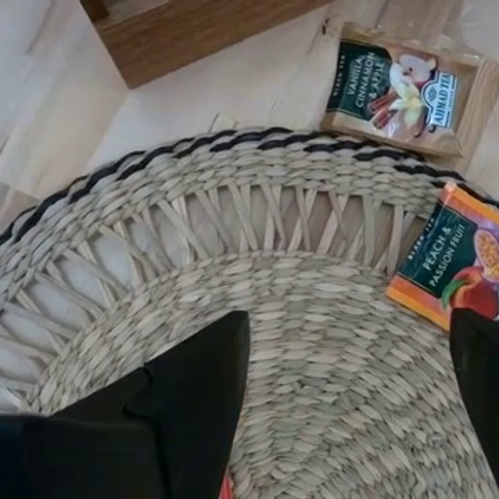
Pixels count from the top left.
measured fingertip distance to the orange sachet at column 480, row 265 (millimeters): 132
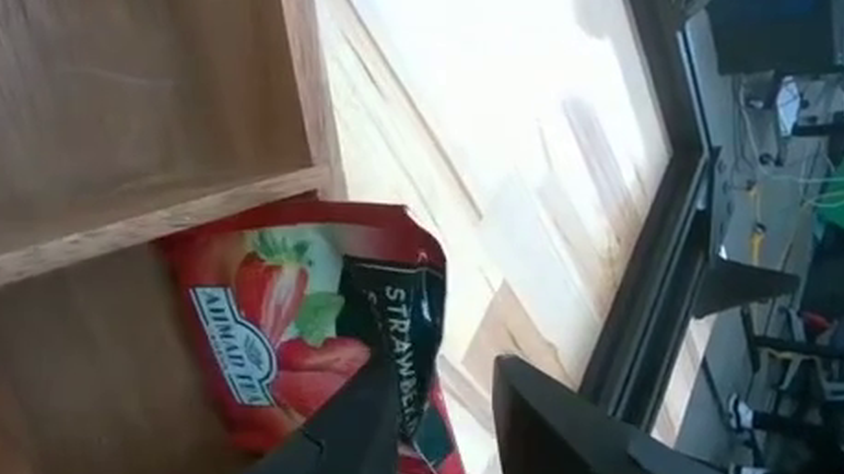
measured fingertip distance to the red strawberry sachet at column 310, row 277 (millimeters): 33
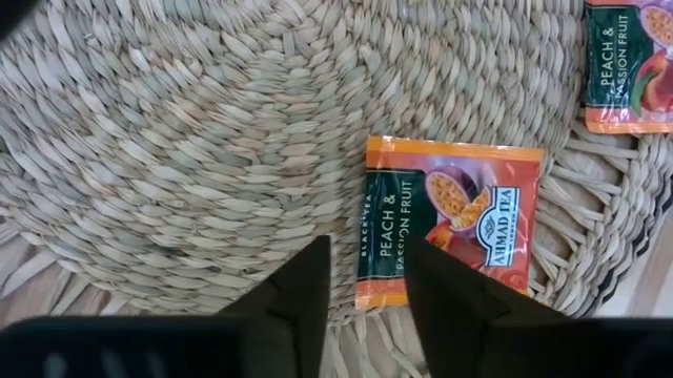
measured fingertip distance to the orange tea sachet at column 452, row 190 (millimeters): 42
